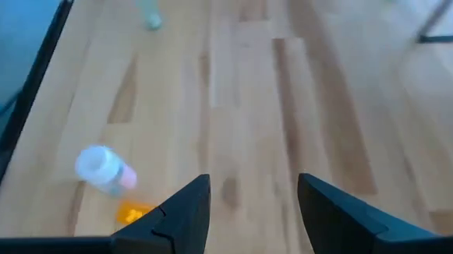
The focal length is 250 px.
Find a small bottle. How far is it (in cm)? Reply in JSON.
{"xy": [101, 168], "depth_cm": 21.3}
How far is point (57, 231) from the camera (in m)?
0.247
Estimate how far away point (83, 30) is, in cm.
37.6
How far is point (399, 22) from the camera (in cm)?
36.4
